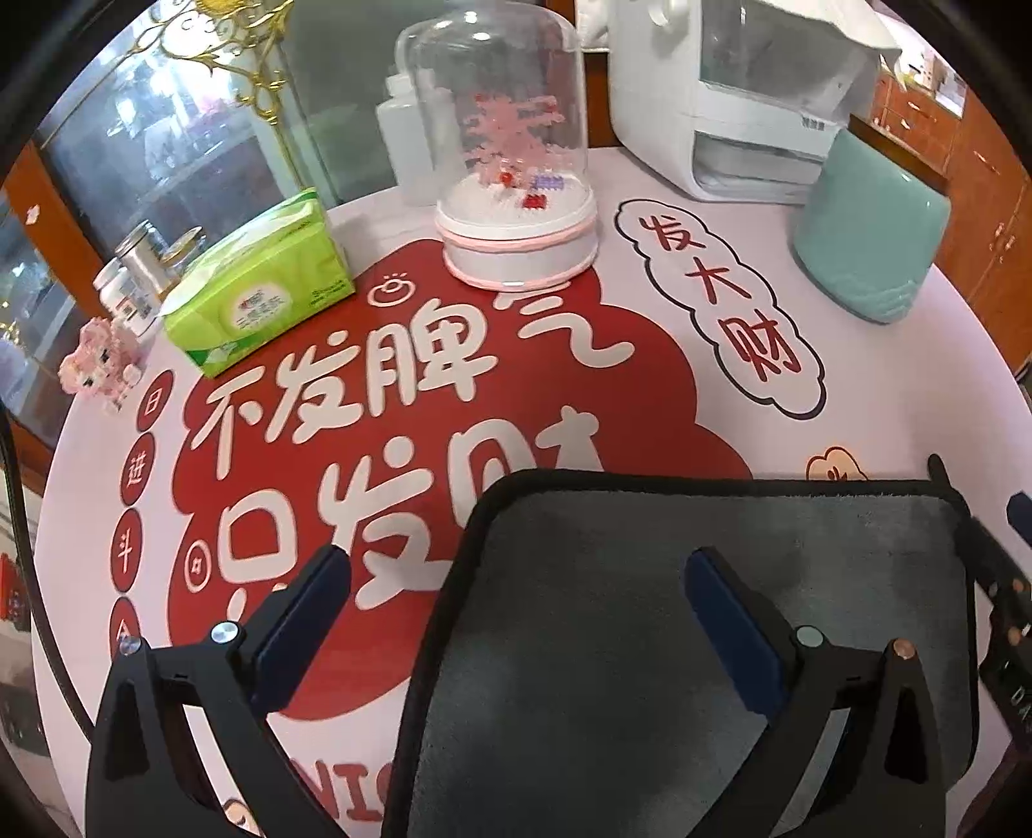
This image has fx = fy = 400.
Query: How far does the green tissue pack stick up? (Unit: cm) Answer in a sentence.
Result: It's 6.9 centimeters tall.
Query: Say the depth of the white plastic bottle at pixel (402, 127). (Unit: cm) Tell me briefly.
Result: Roughly 24.3 centimeters from the viewpoint.
